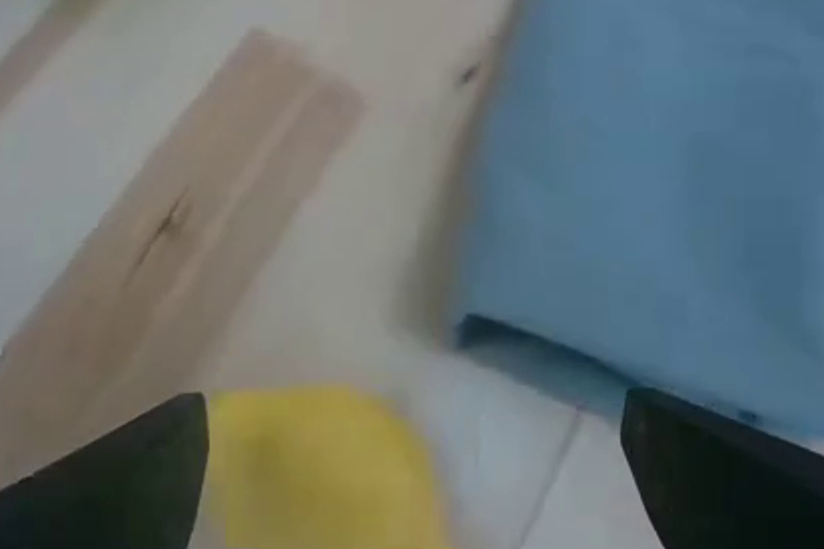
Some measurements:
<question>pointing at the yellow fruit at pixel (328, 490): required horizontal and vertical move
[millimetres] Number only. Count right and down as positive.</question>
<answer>[-17, 37]</answer>
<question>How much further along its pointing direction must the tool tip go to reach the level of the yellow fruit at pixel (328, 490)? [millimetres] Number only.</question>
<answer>28</answer>
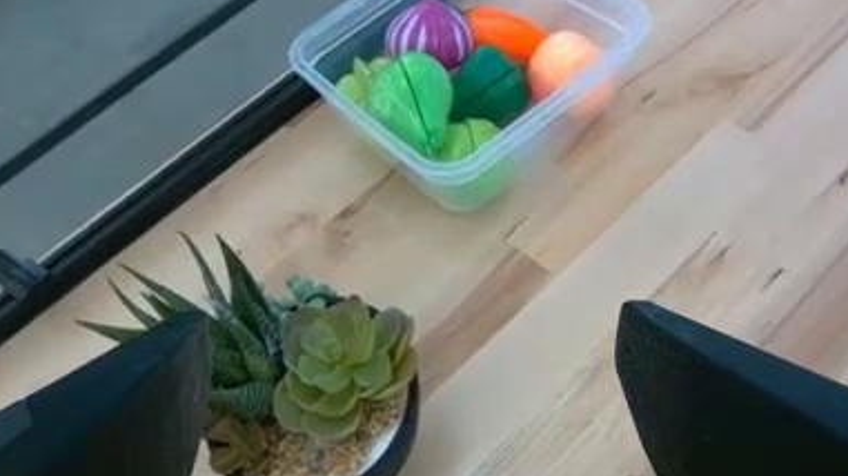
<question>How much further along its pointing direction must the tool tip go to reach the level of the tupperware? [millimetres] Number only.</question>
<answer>362</answer>
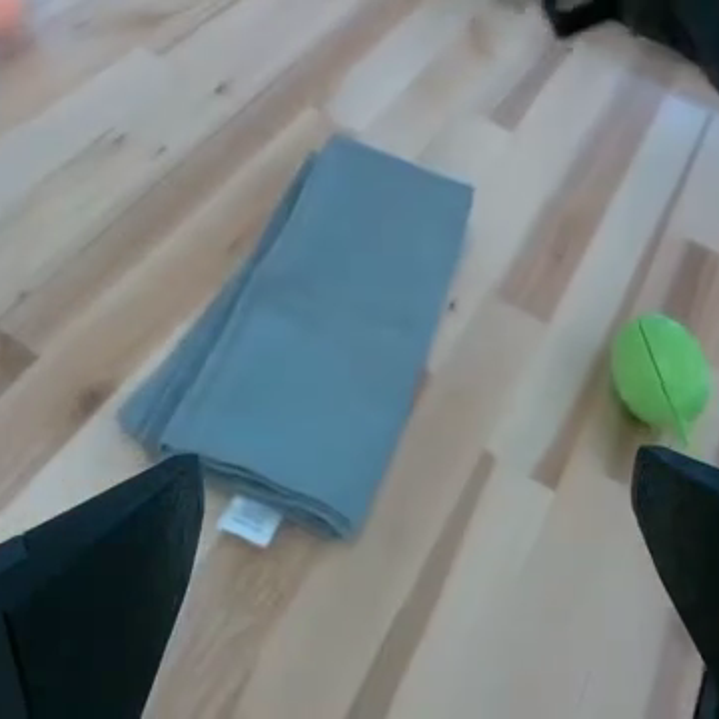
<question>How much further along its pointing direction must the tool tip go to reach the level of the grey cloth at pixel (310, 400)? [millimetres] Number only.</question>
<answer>207</answer>
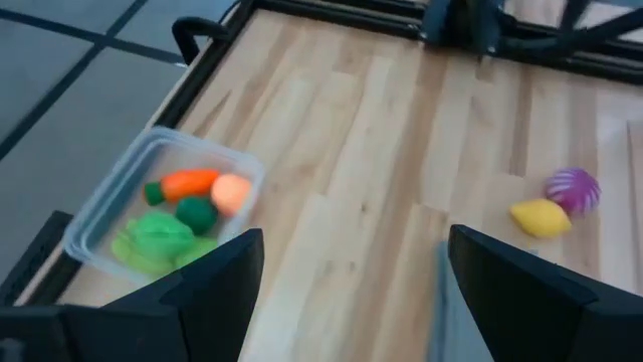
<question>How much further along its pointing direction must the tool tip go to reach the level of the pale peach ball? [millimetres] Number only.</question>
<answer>252</answer>
